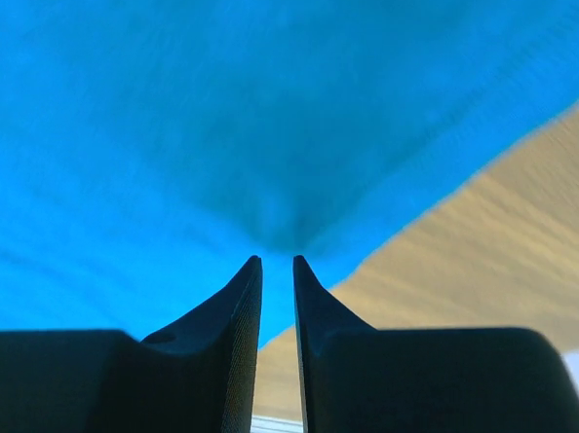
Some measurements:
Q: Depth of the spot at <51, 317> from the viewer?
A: 8.4 inches
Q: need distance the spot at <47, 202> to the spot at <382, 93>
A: 4.9 inches
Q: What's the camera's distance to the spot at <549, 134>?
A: 4.8 inches
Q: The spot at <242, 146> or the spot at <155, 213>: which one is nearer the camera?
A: The spot at <242, 146>
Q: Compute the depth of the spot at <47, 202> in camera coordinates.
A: 5.6 inches
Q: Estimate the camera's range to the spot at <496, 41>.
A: 3.8 inches
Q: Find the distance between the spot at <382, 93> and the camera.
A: 4.2 inches
